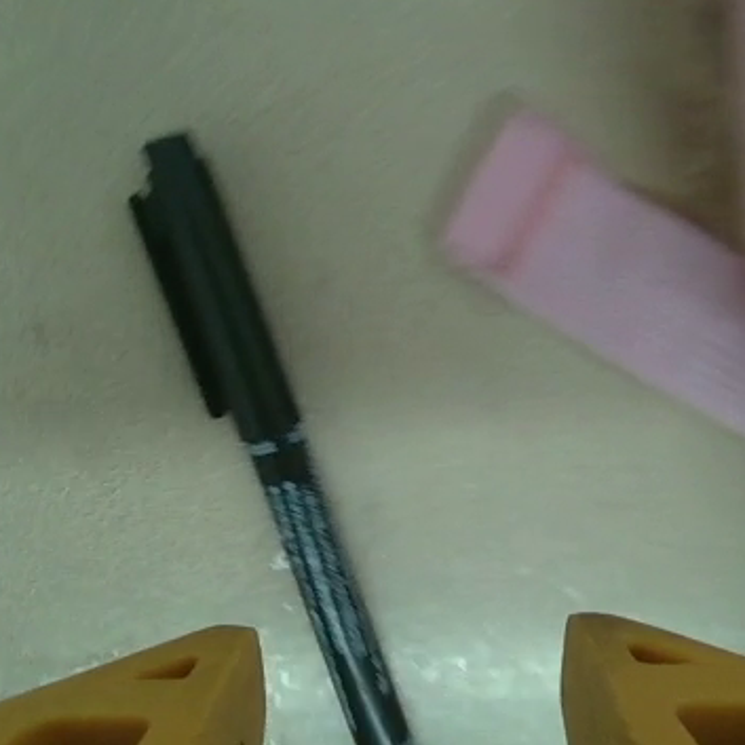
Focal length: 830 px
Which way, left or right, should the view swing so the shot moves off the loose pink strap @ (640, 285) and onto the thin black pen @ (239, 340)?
Left.
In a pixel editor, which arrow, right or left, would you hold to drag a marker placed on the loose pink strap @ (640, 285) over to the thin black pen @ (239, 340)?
Left.
